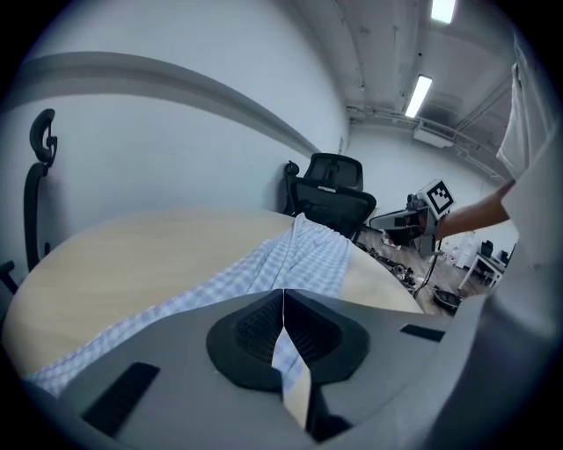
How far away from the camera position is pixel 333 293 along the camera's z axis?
229 mm

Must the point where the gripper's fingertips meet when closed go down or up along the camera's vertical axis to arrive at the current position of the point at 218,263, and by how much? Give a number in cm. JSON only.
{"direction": "down", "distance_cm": 2.7}

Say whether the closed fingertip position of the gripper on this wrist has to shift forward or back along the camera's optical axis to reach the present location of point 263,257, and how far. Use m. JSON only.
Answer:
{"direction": "forward", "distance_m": 0.181}

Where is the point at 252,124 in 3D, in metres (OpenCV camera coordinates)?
(-0.270, -0.898, 1.008)

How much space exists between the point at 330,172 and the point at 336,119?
2584 mm

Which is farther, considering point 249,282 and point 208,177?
point 208,177

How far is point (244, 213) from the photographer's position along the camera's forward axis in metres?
0.60

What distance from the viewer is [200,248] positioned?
289 mm

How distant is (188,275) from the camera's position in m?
0.21

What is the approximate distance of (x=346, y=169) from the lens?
62.8 centimetres

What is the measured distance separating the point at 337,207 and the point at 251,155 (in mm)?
920

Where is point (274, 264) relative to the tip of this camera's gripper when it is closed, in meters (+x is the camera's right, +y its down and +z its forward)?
(-0.026, 0.033, 0.169)

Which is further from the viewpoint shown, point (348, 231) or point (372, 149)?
point (372, 149)

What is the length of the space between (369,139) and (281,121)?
3411mm

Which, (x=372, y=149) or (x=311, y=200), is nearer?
(x=311, y=200)

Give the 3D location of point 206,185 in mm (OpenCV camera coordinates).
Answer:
(-568, -292, 897)

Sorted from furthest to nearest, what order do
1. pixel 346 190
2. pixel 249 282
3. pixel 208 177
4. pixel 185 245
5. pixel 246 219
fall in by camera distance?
pixel 208 177 → pixel 346 190 → pixel 246 219 → pixel 185 245 → pixel 249 282

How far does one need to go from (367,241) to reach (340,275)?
9.266ft

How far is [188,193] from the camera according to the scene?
80.3cm

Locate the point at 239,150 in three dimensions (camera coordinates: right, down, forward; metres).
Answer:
(-0.363, -0.633, 1.023)

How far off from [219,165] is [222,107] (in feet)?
1.47

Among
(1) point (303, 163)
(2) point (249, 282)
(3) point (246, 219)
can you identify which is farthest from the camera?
(1) point (303, 163)

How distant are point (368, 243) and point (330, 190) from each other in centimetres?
240.0

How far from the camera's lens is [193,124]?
646 mm

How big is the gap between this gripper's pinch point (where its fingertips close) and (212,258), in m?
0.22

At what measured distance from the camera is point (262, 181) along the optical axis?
4.551ft

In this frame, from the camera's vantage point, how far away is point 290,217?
25.50 inches
